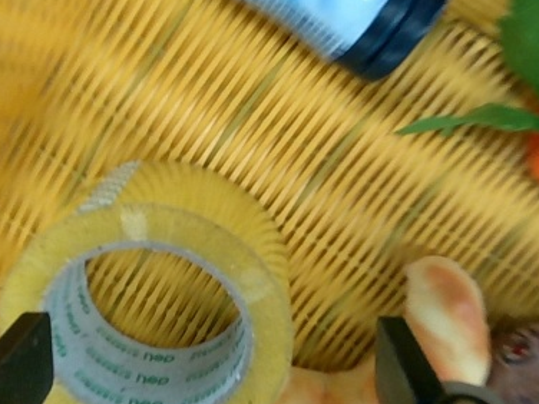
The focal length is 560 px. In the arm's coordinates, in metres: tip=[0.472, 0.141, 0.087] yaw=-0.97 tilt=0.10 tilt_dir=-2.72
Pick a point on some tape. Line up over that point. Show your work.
Tape: at (197, 238)
Spot straight below the gripper: (226, 269)
Error right in the image ≈ -0.010 m
Error up in the image ≈ 0.012 m
Image right, in the arm's axes = (cos(yaw), sin(yaw)) = (cos(-0.97), sin(-0.97)) = (0.565, -0.825)
Image up, in the arm's axes = (-sin(yaw), cos(yaw)) = (0.825, 0.565)
Move = error right · image right + error up · image up = -0.010 · (0.565, -0.825) + 0.012 · (0.825, 0.565) = (0.004, 0.015) m
Target = tip + move = (0.472, 0.141) + (0.004, 0.015) = (0.476, 0.156) m
Distance to move = √(0.004² + 0.015²) = 0.016 m
Lined up to begin with (within 0.02 m)? 0.016 < 0.02, so yes
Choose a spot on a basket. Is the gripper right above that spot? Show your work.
Basket: at (75, 56)
Spot straight below the gripper: (226, 269)
Error right in the image ≈ -0.065 m
Error up in the image ≈ 0.073 m
Image right, in the arm's axes = (cos(yaw), sin(yaw)) = (cos(-0.97), sin(-0.97)) = (0.565, -0.825)
Image up, in the arm's axes = (-sin(yaw), cos(yaw)) = (0.825, 0.565)
Move = error right · image right + error up · image up = -0.065 · (0.565, -0.825) + 0.073 · (0.825, 0.565) = (0.023, 0.095) m
Target = tip + move = (0.472, 0.141) + (0.023, 0.095) = (0.495, 0.236) m
Distance to move = √(0.023² + 0.095²) = 0.098 m
Lined up (within 0.02 m)? 0.098 ≥ 0.02, so no
